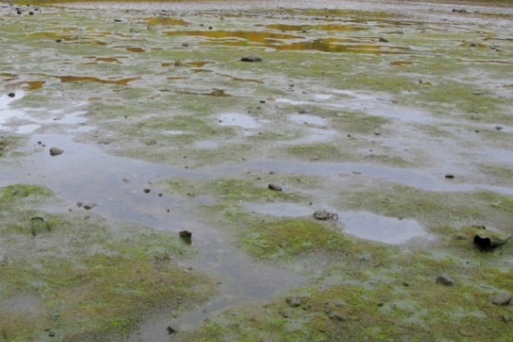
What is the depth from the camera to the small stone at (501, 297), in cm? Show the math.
Edges: (489, 298), (512, 298)
Real size parallel to the image plane ≈ 19.8 cm
Size in pixels = 512 - 489 = 23 px
Focal length ≈ 620 px
Distance from the camera = focal length × real size / size in pixels = 620 × 19.8 / 23 = 533.7 cm
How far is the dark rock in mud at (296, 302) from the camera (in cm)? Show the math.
Edges: (285, 301), (305, 302)
Real size parallel to the image plane ≈ 17.1 cm
Size in pixels = √((305 - 285)² + (302 - 301)²) = 20 px
Distance from the camera = focal length × real size / size in pixels = 620 × 17.1 / 20 = 530.1 cm
